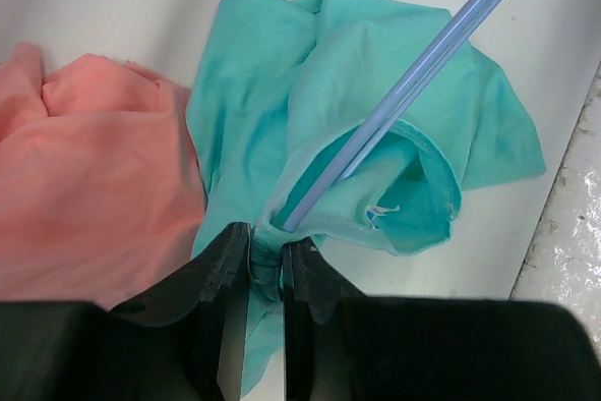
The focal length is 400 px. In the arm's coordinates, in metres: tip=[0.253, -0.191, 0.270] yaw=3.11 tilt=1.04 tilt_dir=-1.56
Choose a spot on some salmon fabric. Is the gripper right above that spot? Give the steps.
Salmon fabric: at (70, 173)
Spot straight below the gripper: (265, 234)
Gap right in the image: about -0.224 m
Gap up in the image: about 0.069 m
Image right, in the arm's axes = (cos(yaw), sin(yaw)) = (cos(3.11), sin(3.11)) = (-1.000, 0.032)
Image up, in the arm's axes = (-sin(yaw), cos(yaw)) = (-0.032, -1.000)
Move = gap right * image right + gap up * image up = -0.224 * (-1.000, 0.032) + 0.069 * (-0.032, -1.000) = (0.222, -0.076) m
New position = tip + move = (0.253, -0.191) + (0.222, -0.076) = (0.475, -0.267) m
Distance to move = sqrt(0.222^2 + (-0.076)^2) = 0.235 m
Lined up (within 0.02 m)? 0.235 >= 0.02, so no
